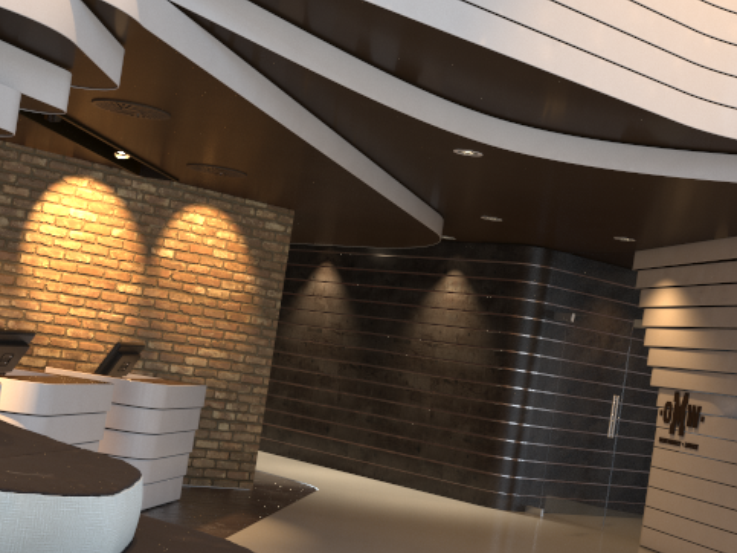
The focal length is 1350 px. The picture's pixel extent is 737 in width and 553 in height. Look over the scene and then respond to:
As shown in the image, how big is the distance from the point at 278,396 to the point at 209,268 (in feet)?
16.5

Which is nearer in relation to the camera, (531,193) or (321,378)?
(531,193)

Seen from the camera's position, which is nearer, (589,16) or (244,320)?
(589,16)

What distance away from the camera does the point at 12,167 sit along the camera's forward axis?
410 inches

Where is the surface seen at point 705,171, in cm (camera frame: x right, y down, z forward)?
(209, -64, 830)

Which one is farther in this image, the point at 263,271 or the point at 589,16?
the point at 263,271

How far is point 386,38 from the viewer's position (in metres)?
6.78

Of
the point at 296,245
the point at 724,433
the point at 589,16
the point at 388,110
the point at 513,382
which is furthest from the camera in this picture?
the point at 296,245

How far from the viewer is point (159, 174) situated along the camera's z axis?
438 inches

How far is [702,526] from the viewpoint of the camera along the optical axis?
36.0 ft

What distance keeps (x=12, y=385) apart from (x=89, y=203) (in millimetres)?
3931

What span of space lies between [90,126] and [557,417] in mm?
6414

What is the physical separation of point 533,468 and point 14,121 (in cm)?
909

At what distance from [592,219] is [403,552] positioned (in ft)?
10.9

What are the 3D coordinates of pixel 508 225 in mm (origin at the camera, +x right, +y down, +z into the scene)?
(1287, -464, 12315)

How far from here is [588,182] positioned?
9.15 m

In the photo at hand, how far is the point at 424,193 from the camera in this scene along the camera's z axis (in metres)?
11.0

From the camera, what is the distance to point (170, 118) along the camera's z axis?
803cm

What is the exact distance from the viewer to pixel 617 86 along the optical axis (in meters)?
7.27

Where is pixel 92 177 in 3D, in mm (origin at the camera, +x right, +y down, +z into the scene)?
(-2201, -780, 10861)

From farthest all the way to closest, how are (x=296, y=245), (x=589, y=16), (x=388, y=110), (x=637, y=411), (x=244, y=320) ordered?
(x=296, y=245), (x=637, y=411), (x=244, y=320), (x=388, y=110), (x=589, y=16)

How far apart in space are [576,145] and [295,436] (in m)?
8.31

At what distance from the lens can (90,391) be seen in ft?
25.9
